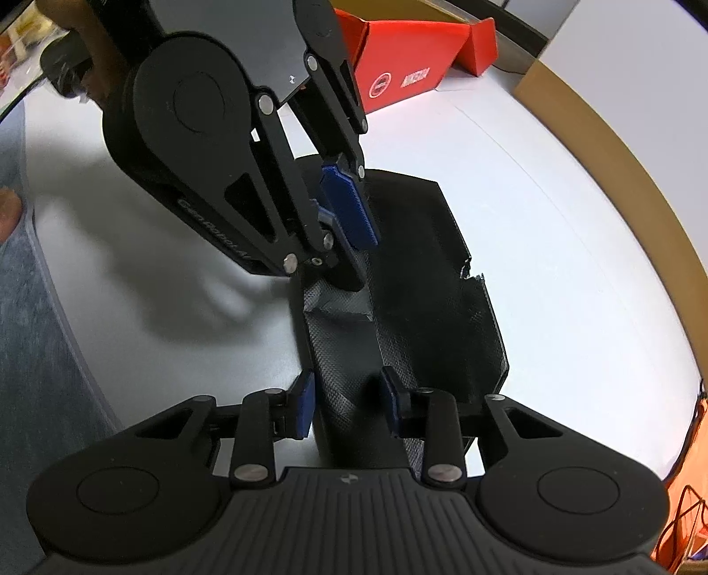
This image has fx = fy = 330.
Q: Which is more close to camera, the point at x=552, y=383 or the point at x=531, y=150?
A: The point at x=552, y=383
Q: what is the distance from camera to the point at x=602, y=134 minus the distance to the point at x=89, y=387
(in centimeters)
A: About 22 cm
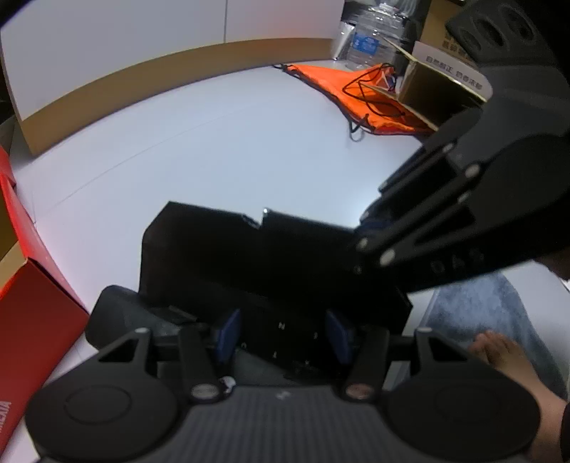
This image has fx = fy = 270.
Q: Which is more close to camera, the point at x=90, y=222 or the point at x=415, y=176?
A: The point at x=415, y=176
Q: what is the distance from camera to the point at x=57, y=252 minus the distance to the point at x=184, y=232
(in centimeters)
A: About 8 cm
